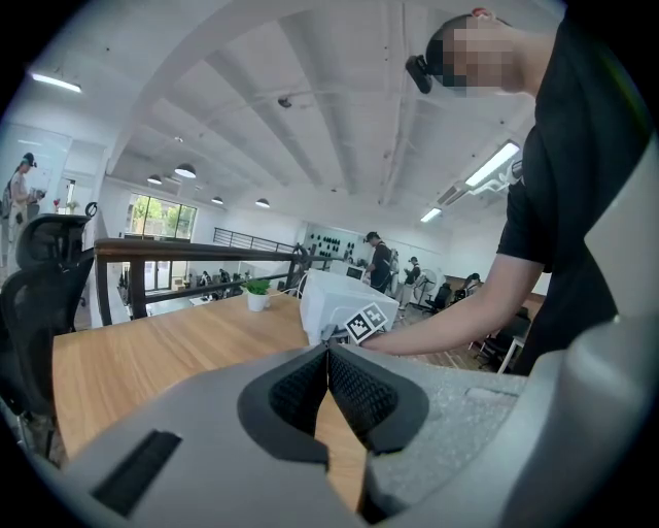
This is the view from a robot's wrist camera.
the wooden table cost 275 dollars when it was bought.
- How long would a straight line from pixel (232, 215) to the point near (335, 300) be (meters)? Return JSON.
- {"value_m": 7.53}
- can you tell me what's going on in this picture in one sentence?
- a person in a black t-shirt reaches toward a white boxy object by a wooden table in a big bright room, with a gripper in the foreground and more people in the background.
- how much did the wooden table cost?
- the wooden table cost 275 dollars.
- Pixel (198, 208) is how far from the camera (meters)? Return JSON.
- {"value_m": 5.04}
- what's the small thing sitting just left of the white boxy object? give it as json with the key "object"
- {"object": "potted plant"}
- Can you estimate how far pixel (238, 232) is from pixel (255, 144) (meters)? Return JSON.
- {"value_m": 3.73}
- Can you tell how far the point near (335, 300) is from the camera (meters)? Return JSON.
- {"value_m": 0.50}
